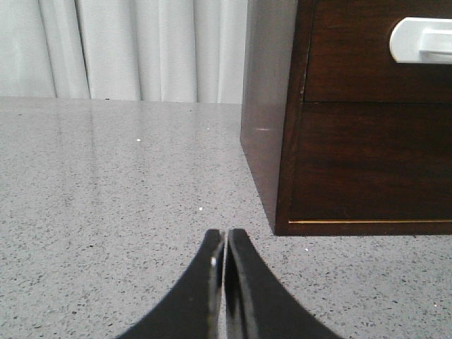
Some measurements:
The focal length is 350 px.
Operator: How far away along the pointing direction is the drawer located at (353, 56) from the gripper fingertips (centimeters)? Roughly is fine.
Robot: 16
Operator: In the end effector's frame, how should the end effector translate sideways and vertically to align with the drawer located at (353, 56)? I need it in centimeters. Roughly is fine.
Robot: right: 9 / up: 5
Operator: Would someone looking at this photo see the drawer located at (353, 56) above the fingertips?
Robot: yes
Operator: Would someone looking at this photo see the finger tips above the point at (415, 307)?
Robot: yes
